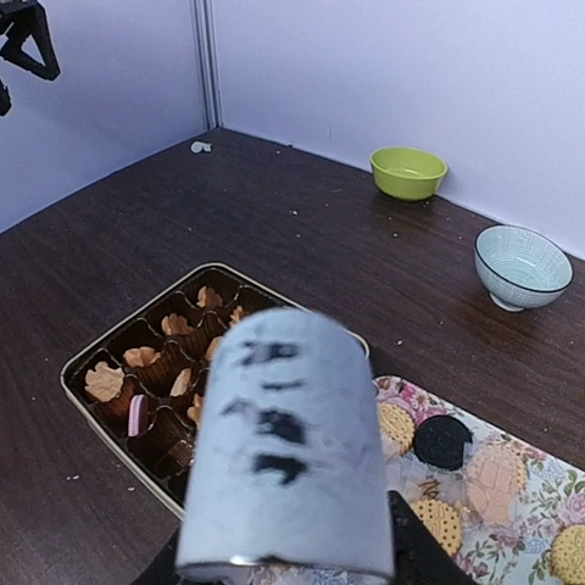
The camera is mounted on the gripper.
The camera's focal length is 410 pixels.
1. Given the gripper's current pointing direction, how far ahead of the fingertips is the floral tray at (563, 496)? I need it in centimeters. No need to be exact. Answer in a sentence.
For the fingertips to be even with the floral tray at (563, 496), the arm must advance 10 cm.
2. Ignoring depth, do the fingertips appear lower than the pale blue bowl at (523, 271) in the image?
Yes.
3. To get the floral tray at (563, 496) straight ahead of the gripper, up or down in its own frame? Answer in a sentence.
To aim directly at the floral tray at (563, 496), the end effector must shift, in its own frame, down.
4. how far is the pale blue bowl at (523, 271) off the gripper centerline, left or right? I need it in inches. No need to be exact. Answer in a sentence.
Relative to the jaws, the side-to-side position of the pale blue bowl at (523, 271) is 10 in right.
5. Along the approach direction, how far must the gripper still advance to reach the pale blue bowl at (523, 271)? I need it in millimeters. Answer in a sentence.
The approach depth from the fingertips to the pale blue bowl at (523, 271) is about 332 mm.
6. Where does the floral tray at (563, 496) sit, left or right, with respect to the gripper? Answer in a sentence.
Horizontally, the floral tray at (563, 496) is offset from the gripper to the right.
